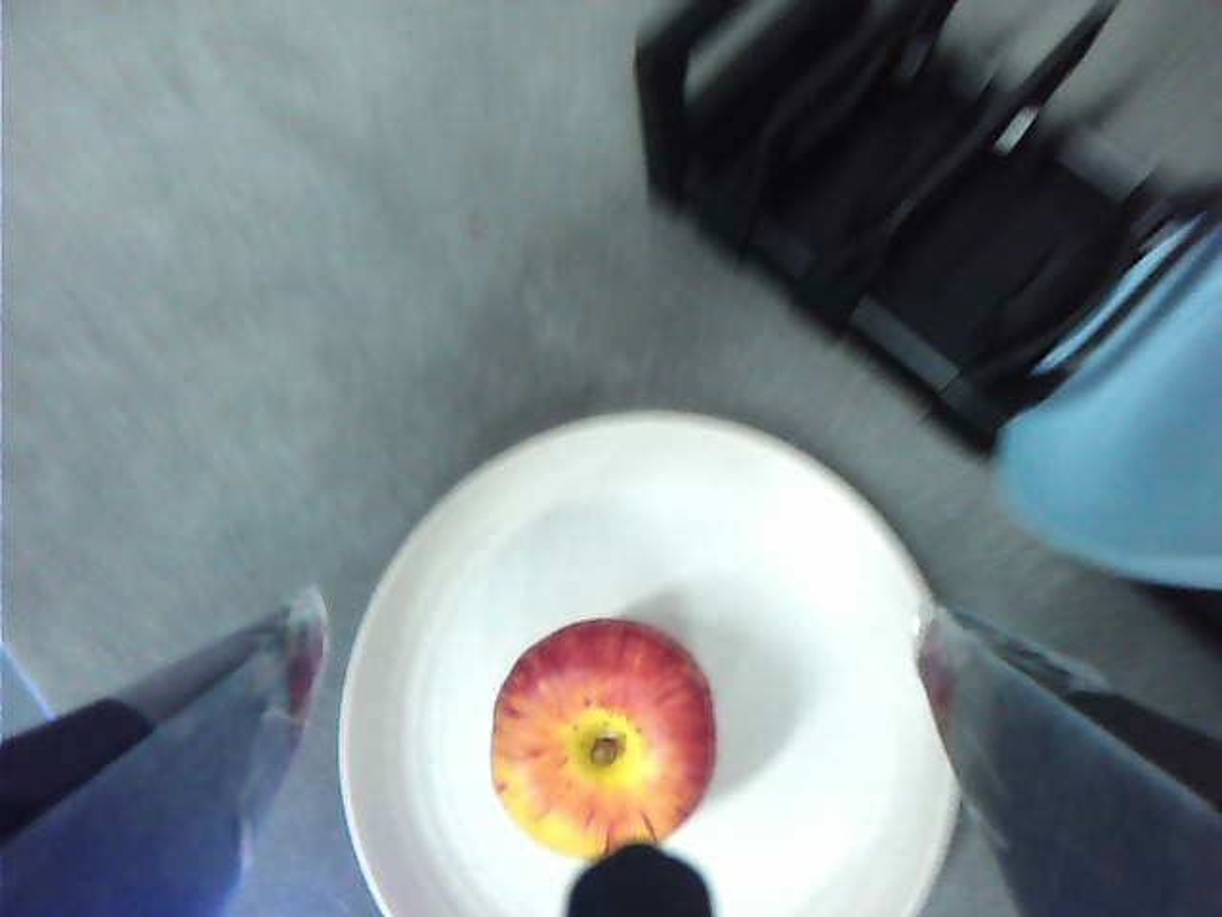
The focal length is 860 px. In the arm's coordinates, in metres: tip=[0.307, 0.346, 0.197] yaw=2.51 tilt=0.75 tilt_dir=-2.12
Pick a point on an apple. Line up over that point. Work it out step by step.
Apple: pixel (602, 734)
Going straight down, the gripper lands at: (651, 697)
Gap right in the image ~ -0.014 m
Gap up in the image ~ -0.010 m
Image right, in the arm's axes = (cos(yaw), sin(yaw)) = (cos(2.51), sin(2.51)) = (-0.807, 0.590)
Image up, in the arm's axes = (-sin(yaw), cos(yaw)) = (-0.590, -0.807)
Move = gap right * image right + gap up * image up = -0.014 * (-0.807, 0.590) + (-0.010) * (-0.590, -0.807) = (0.017, 0.000) m
Target = tip + move = (0.307, 0.346) + (0.017, 0.000) = (0.324, 0.346) m
Length of the move = sqrt(0.017**2 + 0.000**2) = 0.017 m
Lined up before moving (within 0.02 m)? 0.017 < 0.02, so yes
